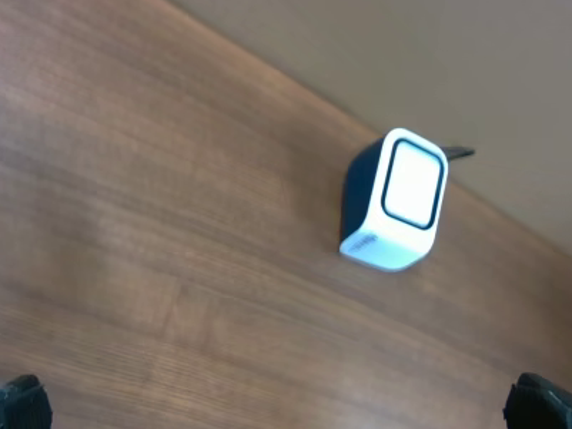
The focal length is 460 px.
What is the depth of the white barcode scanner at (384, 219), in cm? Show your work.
Real size ≈ 14.1 cm
Opposite edges: (365, 264), (420, 137)
Apparent size = √((420 - 365)² + (264 - 137)²) = 138 px
Distance = focal length × real size / apparent size = 460 × 14.1 / 138 = 47.0 cm
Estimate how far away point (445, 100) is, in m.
0.53
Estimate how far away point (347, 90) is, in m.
0.55
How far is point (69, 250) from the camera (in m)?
0.35
